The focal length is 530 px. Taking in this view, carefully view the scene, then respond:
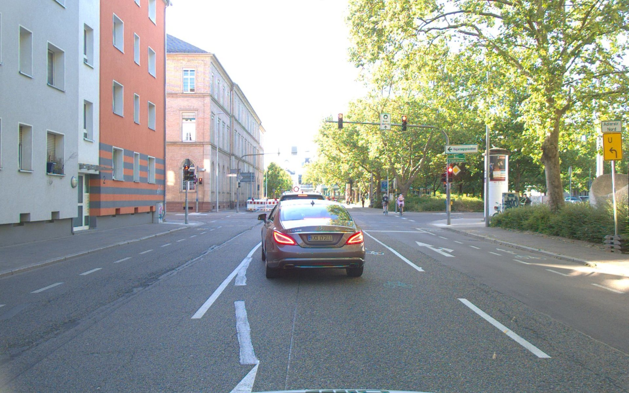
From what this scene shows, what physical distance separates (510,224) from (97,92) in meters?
18.4

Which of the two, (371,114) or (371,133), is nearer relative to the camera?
(371,114)

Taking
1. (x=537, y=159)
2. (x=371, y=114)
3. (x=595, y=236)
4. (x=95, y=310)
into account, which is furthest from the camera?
(x=371, y=114)

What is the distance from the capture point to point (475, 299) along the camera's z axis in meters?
8.00

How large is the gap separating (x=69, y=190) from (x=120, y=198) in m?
5.03

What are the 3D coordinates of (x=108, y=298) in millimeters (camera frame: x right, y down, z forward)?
(-3302, 1562, 8269)

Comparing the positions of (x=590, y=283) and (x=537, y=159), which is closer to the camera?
(x=590, y=283)

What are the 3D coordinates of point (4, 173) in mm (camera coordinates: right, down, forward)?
(-8640, -521, 14479)

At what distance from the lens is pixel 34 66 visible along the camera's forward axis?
1615 cm

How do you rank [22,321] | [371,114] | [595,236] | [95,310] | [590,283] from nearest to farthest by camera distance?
[22,321], [95,310], [590,283], [595,236], [371,114]

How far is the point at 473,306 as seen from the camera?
298 inches

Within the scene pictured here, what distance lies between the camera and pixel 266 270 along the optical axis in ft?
35.9

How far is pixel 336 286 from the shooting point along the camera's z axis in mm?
9033

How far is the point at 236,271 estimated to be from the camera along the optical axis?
10952 mm

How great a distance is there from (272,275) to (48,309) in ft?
12.1

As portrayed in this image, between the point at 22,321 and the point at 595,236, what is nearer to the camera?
the point at 22,321

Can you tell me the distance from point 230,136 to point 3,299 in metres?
52.3

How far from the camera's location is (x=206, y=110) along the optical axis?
156 feet

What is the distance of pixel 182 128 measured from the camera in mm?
47716

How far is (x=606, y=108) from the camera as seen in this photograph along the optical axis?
23515mm

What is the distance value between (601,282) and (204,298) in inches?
291

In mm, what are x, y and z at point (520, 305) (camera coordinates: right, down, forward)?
(2919, 1553, 7682)

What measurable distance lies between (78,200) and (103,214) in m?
2.47
